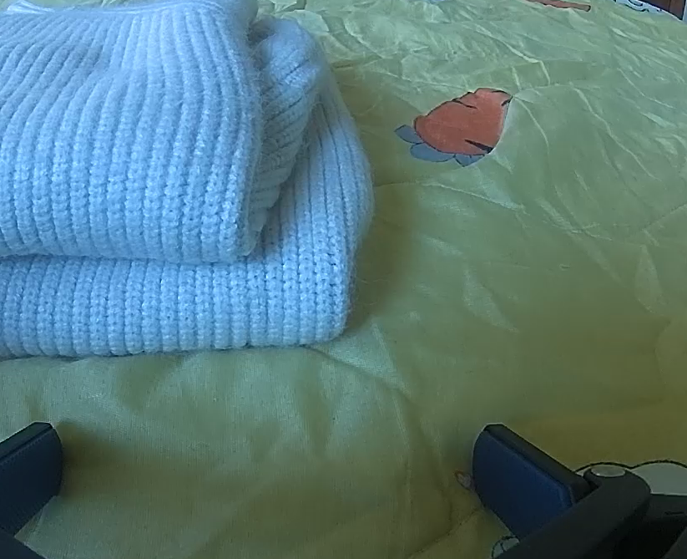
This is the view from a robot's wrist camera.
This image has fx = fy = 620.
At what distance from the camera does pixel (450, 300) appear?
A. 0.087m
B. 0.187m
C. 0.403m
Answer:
B
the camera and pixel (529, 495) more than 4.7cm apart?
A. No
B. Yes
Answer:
B
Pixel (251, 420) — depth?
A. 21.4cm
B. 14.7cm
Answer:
B
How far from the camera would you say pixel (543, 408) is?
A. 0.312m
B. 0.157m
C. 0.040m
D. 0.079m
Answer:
B
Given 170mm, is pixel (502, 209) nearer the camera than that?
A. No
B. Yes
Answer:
A
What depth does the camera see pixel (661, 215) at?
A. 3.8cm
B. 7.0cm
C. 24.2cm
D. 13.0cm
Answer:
C
